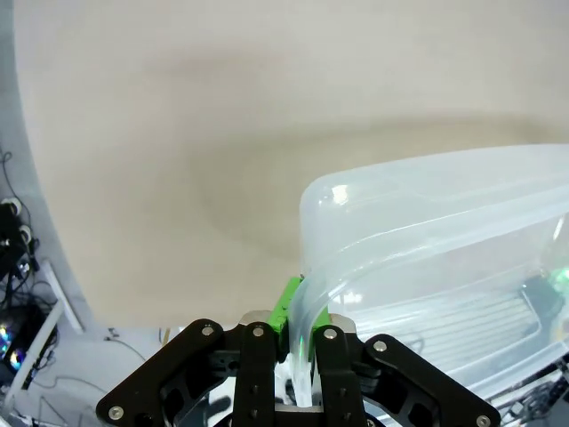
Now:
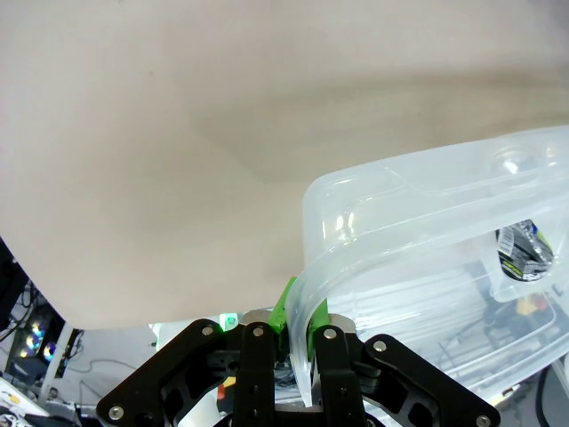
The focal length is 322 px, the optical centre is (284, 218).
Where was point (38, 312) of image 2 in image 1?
[10, 313]
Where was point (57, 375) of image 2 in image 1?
[23, 386]
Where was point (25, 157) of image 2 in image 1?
[145, 33]
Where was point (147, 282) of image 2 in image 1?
[261, 257]
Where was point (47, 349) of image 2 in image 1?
[14, 355]
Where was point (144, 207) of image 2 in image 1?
[312, 141]
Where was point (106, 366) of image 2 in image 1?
[72, 384]
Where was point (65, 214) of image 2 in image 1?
[176, 133]
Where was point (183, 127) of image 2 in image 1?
[398, 54]
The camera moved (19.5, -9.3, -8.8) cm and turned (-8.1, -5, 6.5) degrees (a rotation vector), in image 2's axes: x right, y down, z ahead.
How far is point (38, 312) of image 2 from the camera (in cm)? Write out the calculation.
In image 1: (10, 313)
Lens distortion: too large to triangulate
Depth by eye ≈ 151.6 cm
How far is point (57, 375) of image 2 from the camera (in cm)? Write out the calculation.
In image 1: (23, 386)
Lens distortion: too large to triangulate
Depth by eye ≈ 128.0 cm
